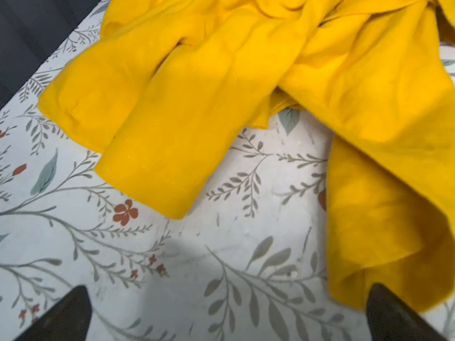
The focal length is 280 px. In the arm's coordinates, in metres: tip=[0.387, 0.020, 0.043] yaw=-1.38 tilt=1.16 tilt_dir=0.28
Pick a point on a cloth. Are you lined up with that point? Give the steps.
Cloth: pixel (306, 9)
Spot straight below the gripper: (238, 317)
Gap right in the image ≈ 0.047 m
Gap up in the image ≈ 0.117 m
Image right, in the arm's axes = (cos(yaw), sin(yaw)) = (cos(-1.38), sin(-1.38)) = (0.190, -0.982)
Image up, in the arm's axes = (-sin(yaw), cos(yaw)) = (0.982, 0.190)
Move = gap right × image right + gap up × image up = 0.047 × (0.190, -0.982) + 0.117 × (0.982, 0.190) = (0.124, -0.024) m
New position = tip + move = (0.387, 0.020) + (0.124, -0.024) = (0.511, -0.004) m
Distance to move = √(0.124² + (-0.024)²) = 0.126 m
Lined up (within 0.02 m)? 0.126 ≥ 0.02, so no
